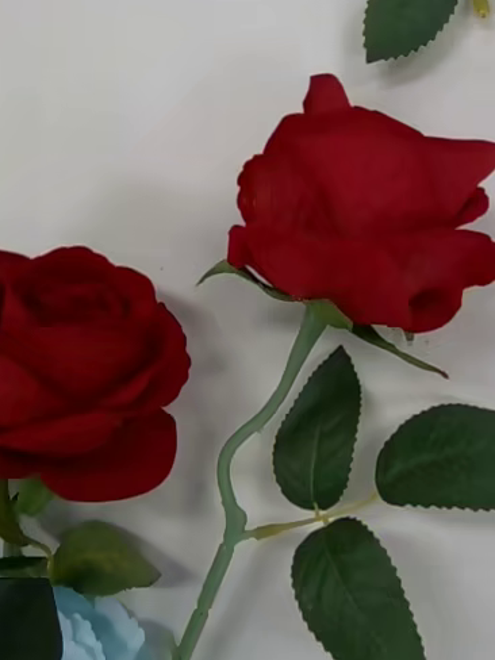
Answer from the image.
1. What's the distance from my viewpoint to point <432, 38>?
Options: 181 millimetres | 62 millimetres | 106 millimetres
181 millimetres
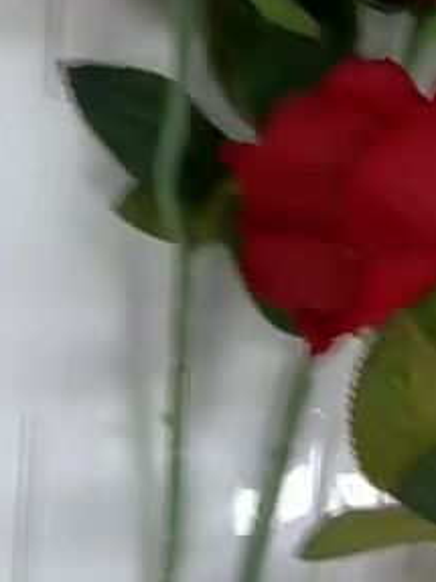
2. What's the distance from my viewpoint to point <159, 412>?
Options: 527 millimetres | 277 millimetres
277 millimetres
